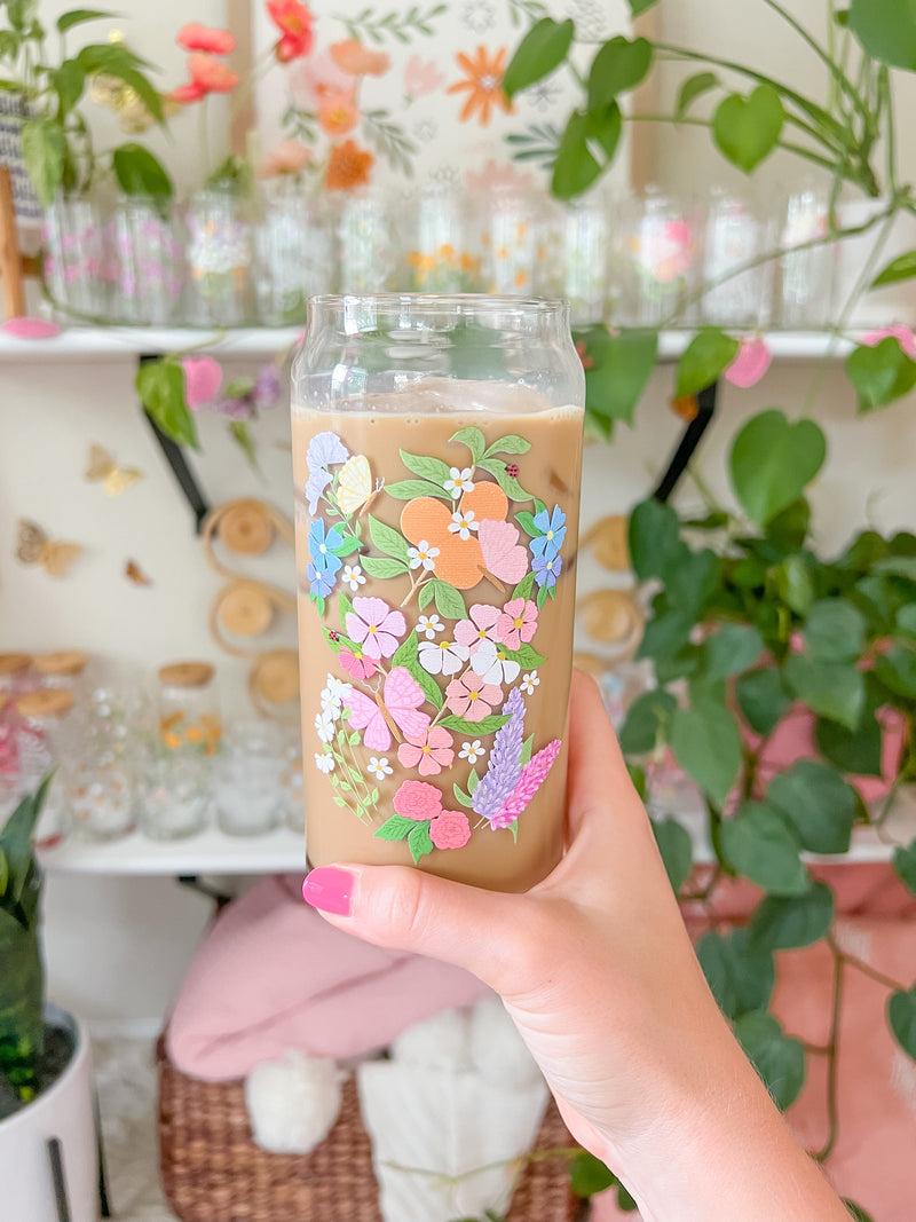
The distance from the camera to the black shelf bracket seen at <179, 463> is ninety-eight centimetres.
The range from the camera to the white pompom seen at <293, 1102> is ninety-two centimetres.
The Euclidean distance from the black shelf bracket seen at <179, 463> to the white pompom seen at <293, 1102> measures forty-eight centimetres.
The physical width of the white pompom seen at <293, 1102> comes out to seven centimetres.
